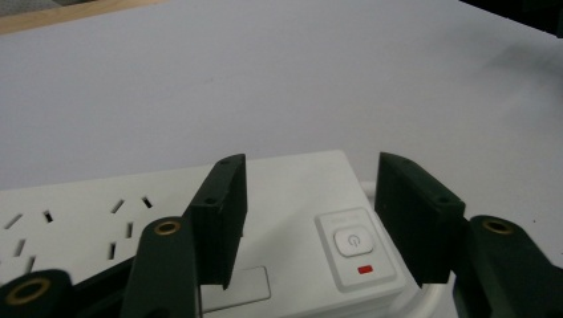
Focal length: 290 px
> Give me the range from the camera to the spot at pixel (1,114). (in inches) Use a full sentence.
Measured from the camera, the spot at pixel (1,114) is 8.2in away.
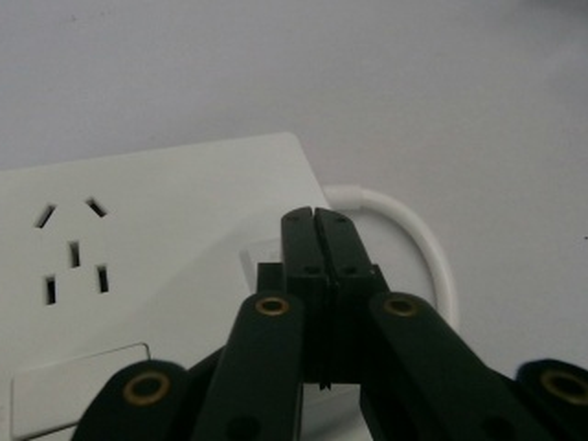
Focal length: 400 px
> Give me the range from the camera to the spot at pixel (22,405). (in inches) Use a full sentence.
Measured from the camera, the spot at pixel (22,405) is 3.2in away.
